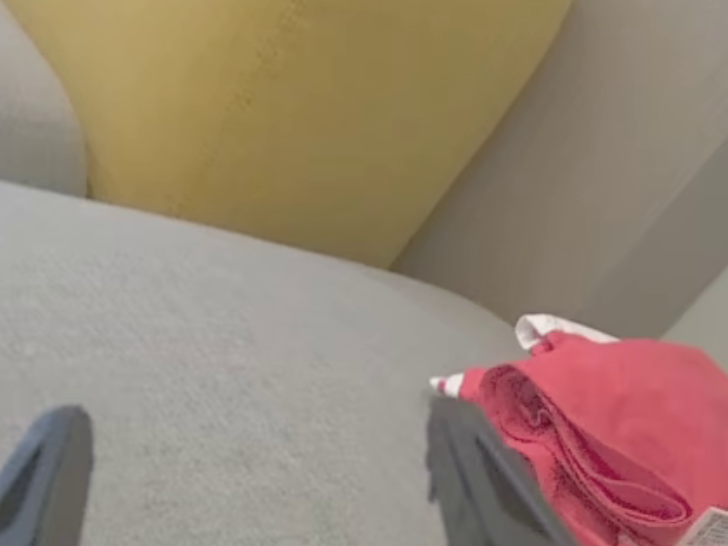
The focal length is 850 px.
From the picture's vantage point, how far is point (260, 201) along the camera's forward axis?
2.174ft

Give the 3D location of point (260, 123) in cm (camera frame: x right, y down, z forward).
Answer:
(-7.5, -10.6, 61.6)

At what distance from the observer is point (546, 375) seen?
0.367 m

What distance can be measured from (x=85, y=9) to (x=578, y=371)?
19.82 inches

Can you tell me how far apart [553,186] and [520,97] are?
0.294 feet

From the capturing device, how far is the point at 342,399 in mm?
349

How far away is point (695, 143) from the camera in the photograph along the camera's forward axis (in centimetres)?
71.9

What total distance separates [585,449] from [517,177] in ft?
1.561

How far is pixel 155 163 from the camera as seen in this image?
0.626 metres

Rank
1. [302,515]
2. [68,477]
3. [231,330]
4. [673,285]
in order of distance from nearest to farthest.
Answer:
[68,477], [302,515], [231,330], [673,285]

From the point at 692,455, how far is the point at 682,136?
1.334 ft

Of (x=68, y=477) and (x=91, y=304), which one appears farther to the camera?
(x=91, y=304)

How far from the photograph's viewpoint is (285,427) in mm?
304

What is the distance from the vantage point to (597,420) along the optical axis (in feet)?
1.196

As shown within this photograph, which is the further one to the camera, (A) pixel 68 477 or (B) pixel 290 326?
(B) pixel 290 326

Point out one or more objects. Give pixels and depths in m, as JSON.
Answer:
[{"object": "small white tag", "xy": [720, 531], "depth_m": 0.353}]

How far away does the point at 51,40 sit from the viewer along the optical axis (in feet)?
2.293

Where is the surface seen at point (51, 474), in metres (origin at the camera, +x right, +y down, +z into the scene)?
(-0.034, 0.022, 0.088)
